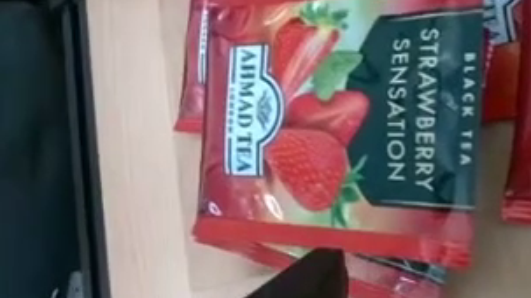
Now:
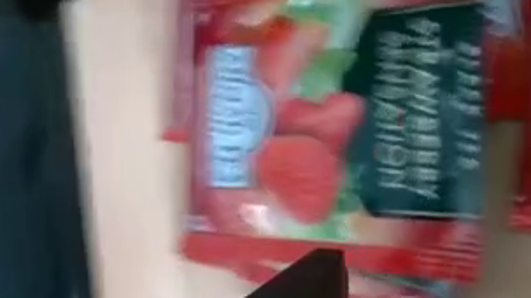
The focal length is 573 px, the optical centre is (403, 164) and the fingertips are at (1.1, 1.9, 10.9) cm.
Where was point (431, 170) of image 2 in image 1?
[428, 164]
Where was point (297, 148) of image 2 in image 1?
[306, 140]
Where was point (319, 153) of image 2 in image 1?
[327, 146]
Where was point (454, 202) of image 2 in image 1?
[450, 194]
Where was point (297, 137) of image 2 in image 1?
[306, 131]
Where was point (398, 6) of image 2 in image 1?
[404, 13]
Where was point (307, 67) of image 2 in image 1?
[318, 66]
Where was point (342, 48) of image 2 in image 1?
[351, 50]
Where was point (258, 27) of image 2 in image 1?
[271, 27]
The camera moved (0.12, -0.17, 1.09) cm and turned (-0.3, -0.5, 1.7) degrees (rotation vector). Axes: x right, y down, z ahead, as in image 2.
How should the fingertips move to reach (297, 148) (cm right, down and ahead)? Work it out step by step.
In image 1: (306, 140)
Lens distortion: small
With the camera's turn undone = (306, 140) rotated by (0.3, 0.5, -1.7) degrees = (310, 140)
Disparity in x = 310 − 297 = 13 px
Pixels from centre = 310 − 403 = -93 px
Depth = (focal length × move right − pixels from centre × move ahead) / disparity = (573 × 0.12 − (-93) × 1.09) / 13 = (68.76 − (-101.37)) / 13 = 170.13 / 13 = 13.1 cm
Right of the camera = (x − centre x) × depth / focal length = (297 − 403) × 13.1 / 573 = -2.4 cm
Down from the camera = (y − centre y) × depth / focal length = (148 − 164) × 13.1 / 573 = -0.4 cm
Offset = (right, down, depth) − fingertips = (-2.4, -0.4, 13.1) − (1.1, 1.9, 10.9) = (-3.5, -2.3, 2.2) cm
Between the fingers? no
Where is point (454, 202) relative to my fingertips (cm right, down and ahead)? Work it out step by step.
In image 1: (450, 194)
Lens distortion: small
With the camera's turn undone = (450, 194) rotated by (0.3, 0.5, -1.7) degrees = (456, 190)
Disparity in y = 190 − 202 = -12 px
Pixels from centre = 190 − 164 = 26 px
Depth = (focal length × move down − pixels from centre × move ahead) / disparity = (573 × (-0.17) − 26 × 1.09) / (-12) = (-97.41 − 28.34) / (-12) = -125.75 / (-12) = 10.5 cm
Right of the camera = (x − centre x) × depth / focal length = (454 − 403) × 10.5 / 573 = 0.9 cm
Down from the camera = (y − centre y) × depth / focal length = (202 − 164) × 10.5 / 573 = 0.7 cm
Offset = (right, down, depth) − fingertips = (0.9, 0.7, 10.5) − (1.1, 1.9, 10.9) = (-0.2, -1.2, -0.4) cm
Between the fingers? maybe
